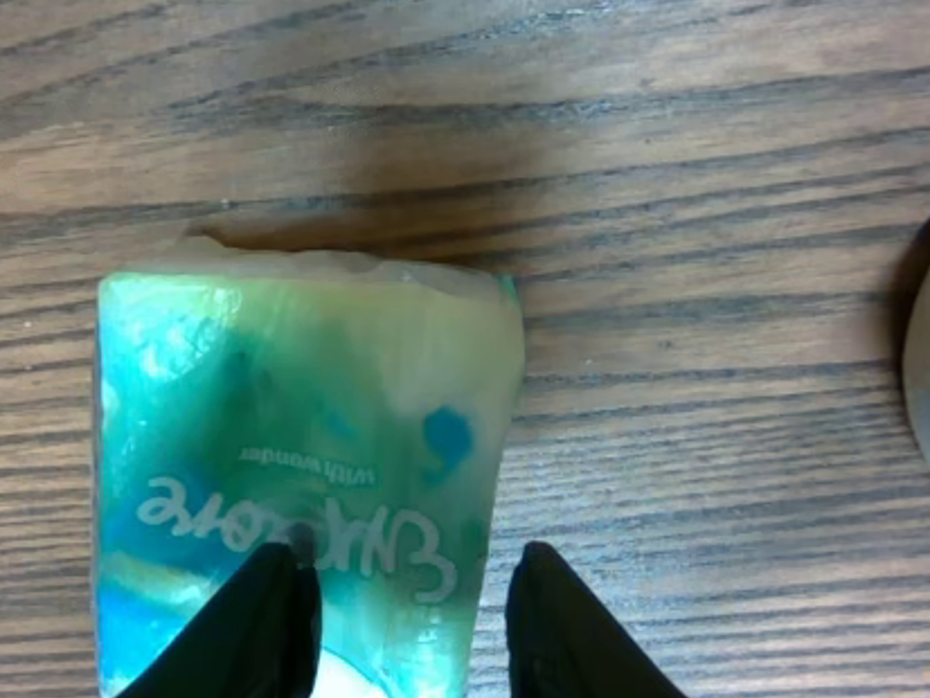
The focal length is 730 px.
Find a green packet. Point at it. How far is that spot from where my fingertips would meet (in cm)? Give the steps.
Where the fingertips would meet: at (377, 586), depth ~ 9.5 cm
Green packet: at (309, 372), depth ~ 8.7 cm
Forward = object depth - fingertip depth = 8.7 - 9.5 = -0.8 cm
Right of the fingertips ~ -0.8 cm
Down from the fingertips ~ -2.8 cm
Total distance = sqrt(forward**2 + right**2 + down**2) = sqrt((-0.8)**2 + (-0.8)**2 + (-2.8)**2) = 3.0 cm
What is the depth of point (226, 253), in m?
0.103
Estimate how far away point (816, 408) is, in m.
0.111
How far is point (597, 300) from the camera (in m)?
0.110
